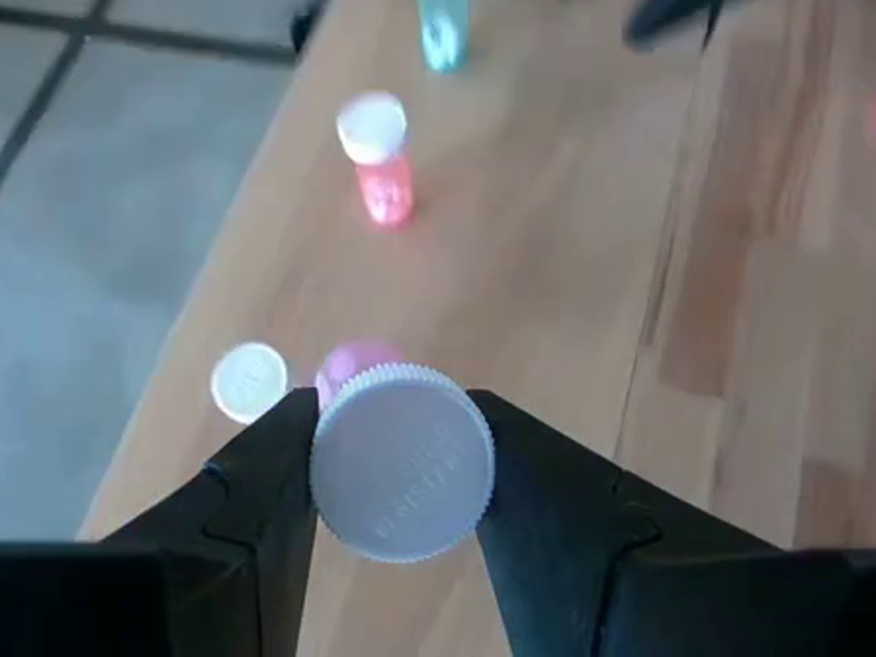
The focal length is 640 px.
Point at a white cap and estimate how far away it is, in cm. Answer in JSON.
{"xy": [403, 460], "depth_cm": 8.5}
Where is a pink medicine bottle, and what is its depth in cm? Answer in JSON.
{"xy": [372, 116], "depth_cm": 24.8}
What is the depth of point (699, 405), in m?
0.377
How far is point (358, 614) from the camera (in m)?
0.235
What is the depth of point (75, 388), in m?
1.401
